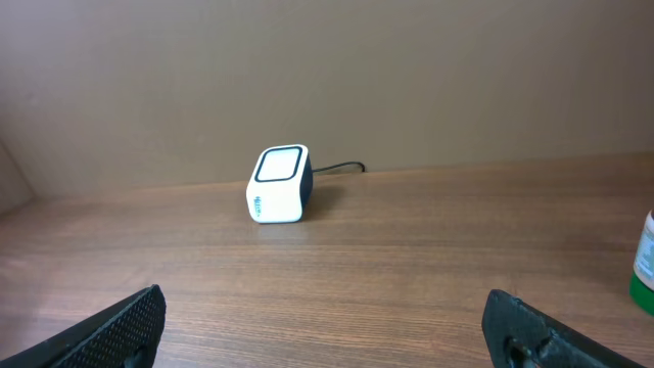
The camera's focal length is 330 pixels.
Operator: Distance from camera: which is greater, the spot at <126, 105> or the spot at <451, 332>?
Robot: the spot at <126, 105>
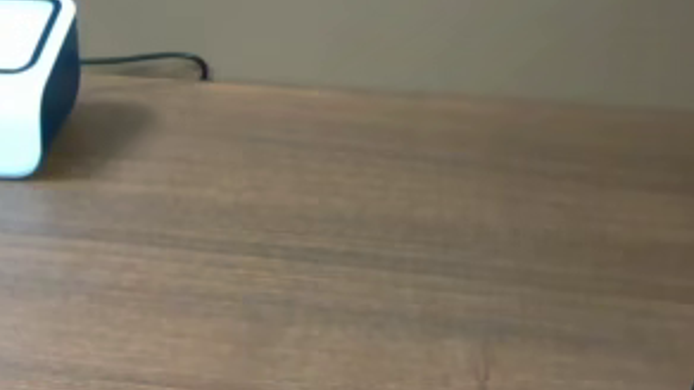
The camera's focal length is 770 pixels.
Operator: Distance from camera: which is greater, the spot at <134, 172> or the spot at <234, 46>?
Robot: the spot at <234, 46>
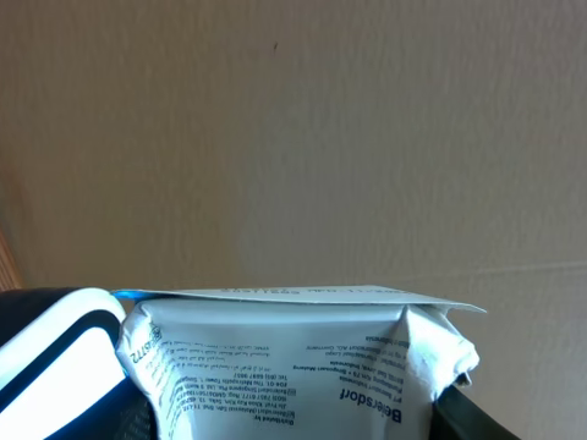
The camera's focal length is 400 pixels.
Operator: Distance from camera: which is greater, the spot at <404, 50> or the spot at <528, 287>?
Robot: the spot at <528, 287>
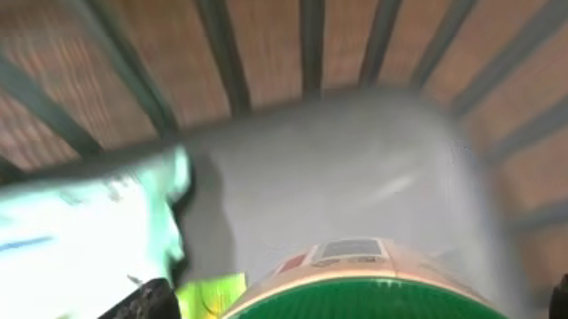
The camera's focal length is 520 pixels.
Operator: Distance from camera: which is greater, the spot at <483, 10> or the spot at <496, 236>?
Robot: the spot at <496, 236>
